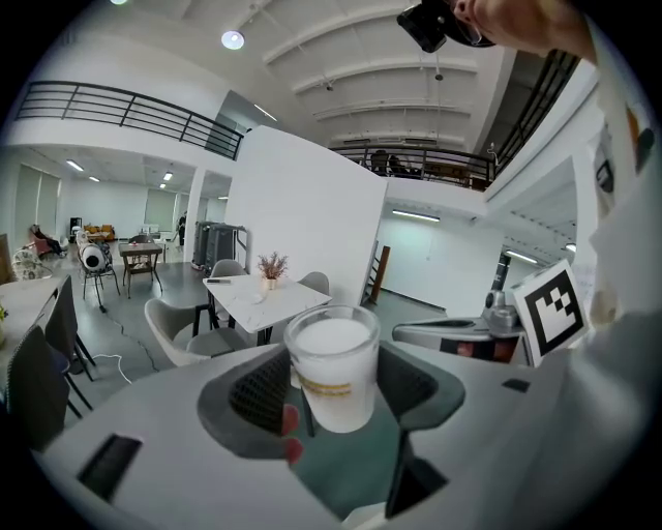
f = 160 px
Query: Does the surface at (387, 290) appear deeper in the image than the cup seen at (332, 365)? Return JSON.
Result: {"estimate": true}
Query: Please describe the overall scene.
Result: A gripper holds a clear container with something white inside, in a large, bright indoor space with white walls and a high ceiling. Behind it are tables and chairs on a grey-green floor. Upper levels with dark railings look down over the room.
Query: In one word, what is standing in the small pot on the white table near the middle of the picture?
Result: Plant
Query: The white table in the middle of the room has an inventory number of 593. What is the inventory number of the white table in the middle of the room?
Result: The white table's inventory number is 593.
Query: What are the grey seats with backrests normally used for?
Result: Sitting on
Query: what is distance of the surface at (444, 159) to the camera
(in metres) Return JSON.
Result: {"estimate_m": 2.57}
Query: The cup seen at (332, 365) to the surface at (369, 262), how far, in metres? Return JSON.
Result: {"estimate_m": 1.90}
